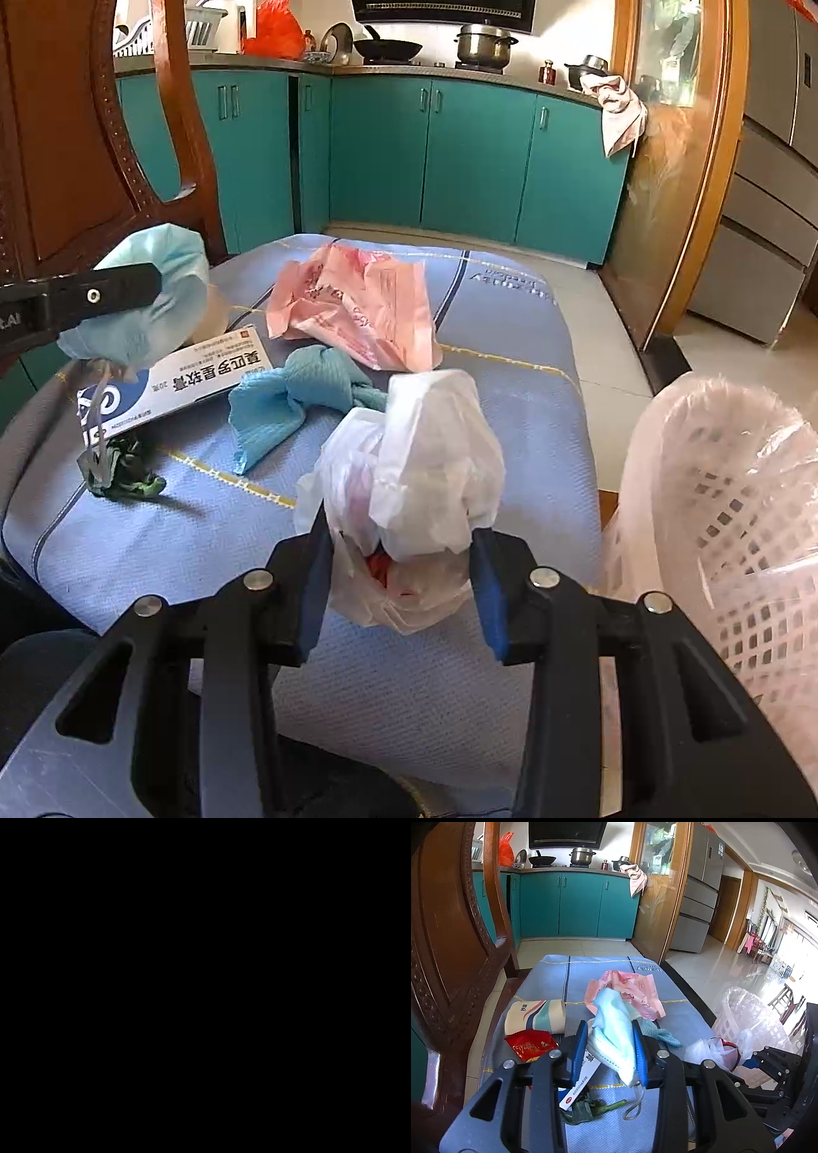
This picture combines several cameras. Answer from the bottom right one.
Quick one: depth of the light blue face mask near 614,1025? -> Roughly 107 mm from the viewpoint.
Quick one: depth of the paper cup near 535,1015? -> Roughly 194 mm from the viewpoint.
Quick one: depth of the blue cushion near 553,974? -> Roughly 348 mm from the viewpoint.
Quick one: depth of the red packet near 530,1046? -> Roughly 169 mm from the viewpoint.
